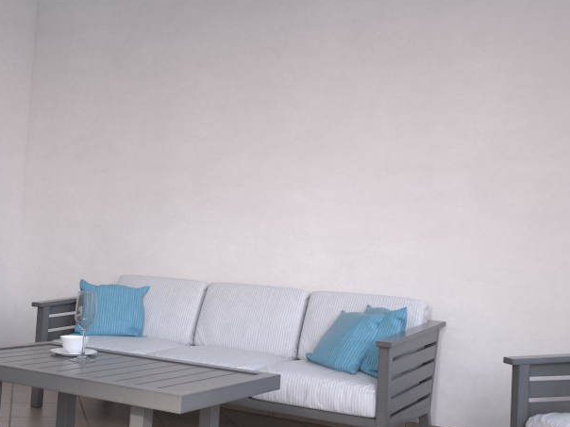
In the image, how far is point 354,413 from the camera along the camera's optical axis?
383 centimetres

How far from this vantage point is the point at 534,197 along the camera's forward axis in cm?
432

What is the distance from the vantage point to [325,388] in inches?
153

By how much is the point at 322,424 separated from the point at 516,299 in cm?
130

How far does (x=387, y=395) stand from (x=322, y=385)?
12.4 inches

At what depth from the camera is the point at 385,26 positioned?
4749mm

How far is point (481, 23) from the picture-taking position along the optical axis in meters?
4.50

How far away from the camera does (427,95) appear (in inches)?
181

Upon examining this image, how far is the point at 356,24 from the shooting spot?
15.9ft

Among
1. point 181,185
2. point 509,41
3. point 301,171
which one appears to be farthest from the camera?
point 181,185

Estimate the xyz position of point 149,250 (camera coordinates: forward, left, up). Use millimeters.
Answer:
(5412, 881, -239)

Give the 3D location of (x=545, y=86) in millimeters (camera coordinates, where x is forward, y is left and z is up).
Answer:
(4325, -1325, 650)

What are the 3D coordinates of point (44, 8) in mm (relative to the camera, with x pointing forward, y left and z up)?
(5992, 1755, 1504)

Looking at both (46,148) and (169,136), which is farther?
(46,148)

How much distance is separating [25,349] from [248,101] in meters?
2.16

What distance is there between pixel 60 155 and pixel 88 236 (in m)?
0.64

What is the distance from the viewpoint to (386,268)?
4.66 m

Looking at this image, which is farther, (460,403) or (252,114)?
(252,114)

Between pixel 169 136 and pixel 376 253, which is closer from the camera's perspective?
pixel 376 253

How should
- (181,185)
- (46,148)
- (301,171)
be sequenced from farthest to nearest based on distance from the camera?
(46,148) > (181,185) > (301,171)

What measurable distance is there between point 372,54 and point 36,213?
8.83ft

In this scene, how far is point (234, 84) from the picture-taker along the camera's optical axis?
5190mm

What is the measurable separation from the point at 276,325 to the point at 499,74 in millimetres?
1794
